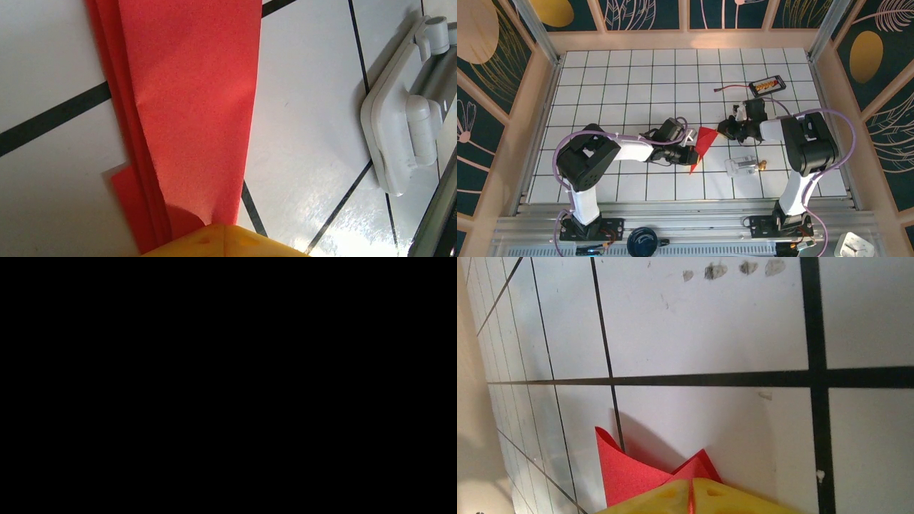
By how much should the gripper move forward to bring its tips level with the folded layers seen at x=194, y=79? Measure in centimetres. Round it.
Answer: 1
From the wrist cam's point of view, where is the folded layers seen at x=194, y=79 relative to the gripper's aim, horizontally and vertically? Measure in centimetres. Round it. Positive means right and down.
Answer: -1, -5
